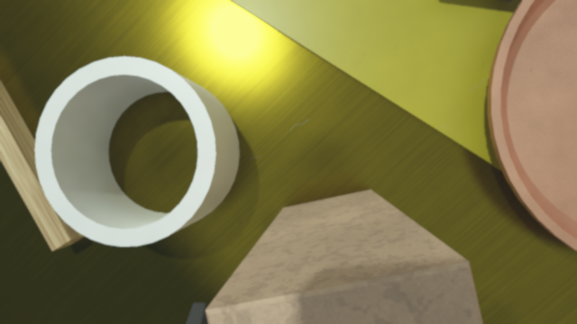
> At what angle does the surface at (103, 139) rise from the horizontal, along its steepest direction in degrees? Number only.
90
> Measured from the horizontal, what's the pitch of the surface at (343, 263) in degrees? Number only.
90
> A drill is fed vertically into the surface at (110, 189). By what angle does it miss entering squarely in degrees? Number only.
90
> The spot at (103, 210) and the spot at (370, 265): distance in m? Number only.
0.165
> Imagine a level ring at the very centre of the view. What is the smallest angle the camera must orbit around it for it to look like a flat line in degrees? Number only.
84
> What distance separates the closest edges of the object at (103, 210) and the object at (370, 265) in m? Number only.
0.034
